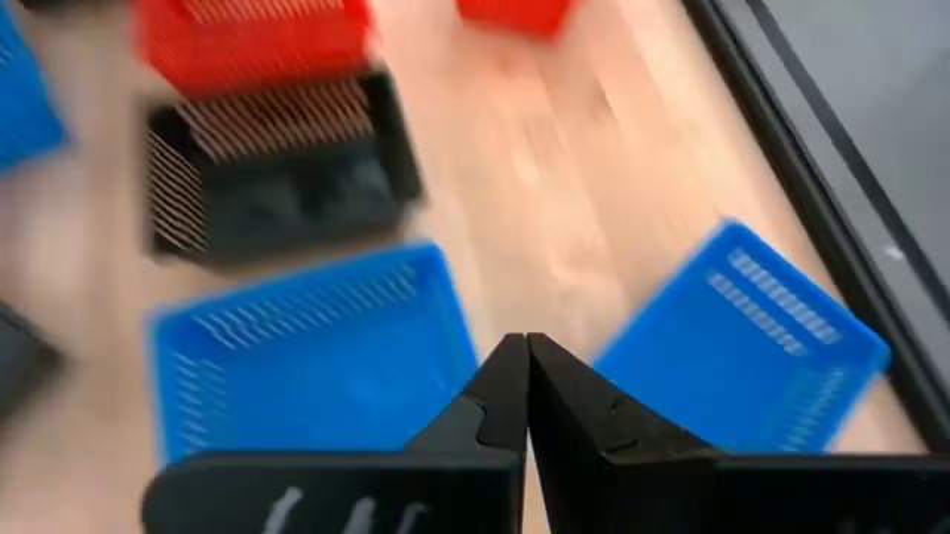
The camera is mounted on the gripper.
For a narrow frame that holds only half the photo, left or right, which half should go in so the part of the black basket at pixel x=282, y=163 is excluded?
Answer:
right
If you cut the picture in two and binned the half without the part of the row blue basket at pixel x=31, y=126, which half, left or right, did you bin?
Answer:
right
